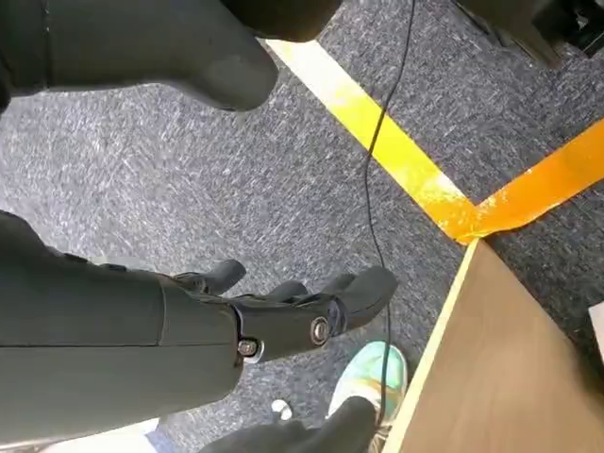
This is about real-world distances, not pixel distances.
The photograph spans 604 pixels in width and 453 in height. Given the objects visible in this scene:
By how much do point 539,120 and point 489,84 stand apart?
8.0 centimetres

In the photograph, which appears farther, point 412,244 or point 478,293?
point 412,244

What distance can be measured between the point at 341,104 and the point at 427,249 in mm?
274

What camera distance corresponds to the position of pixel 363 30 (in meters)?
0.616

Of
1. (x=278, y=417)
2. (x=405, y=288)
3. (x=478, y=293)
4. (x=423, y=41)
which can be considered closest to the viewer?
(x=478, y=293)

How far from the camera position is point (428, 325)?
0.709 meters

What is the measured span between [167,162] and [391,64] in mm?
514

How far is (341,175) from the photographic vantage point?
702mm

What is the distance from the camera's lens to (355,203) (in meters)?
0.705

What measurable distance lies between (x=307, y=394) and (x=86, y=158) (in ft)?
2.580

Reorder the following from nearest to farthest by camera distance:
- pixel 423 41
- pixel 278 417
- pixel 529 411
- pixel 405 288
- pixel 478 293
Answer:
pixel 529 411
pixel 478 293
pixel 423 41
pixel 405 288
pixel 278 417

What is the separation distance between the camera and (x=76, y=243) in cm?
114.4

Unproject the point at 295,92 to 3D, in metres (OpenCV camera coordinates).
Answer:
(-0.011, -0.227, 0.696)

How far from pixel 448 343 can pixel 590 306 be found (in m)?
0.348

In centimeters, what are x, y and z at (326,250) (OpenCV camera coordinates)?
(4.3, 4.5, 76.0)

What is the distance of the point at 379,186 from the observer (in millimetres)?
676

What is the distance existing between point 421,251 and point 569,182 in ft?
0.737

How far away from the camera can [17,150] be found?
114.9cm

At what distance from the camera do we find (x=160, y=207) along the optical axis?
36.76 inches

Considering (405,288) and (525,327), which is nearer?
(525,327)

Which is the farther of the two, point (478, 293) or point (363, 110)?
point (363, 110)

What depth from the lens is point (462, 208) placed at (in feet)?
2.047

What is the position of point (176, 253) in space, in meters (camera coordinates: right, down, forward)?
(-0.296, 0.064, 0.952)
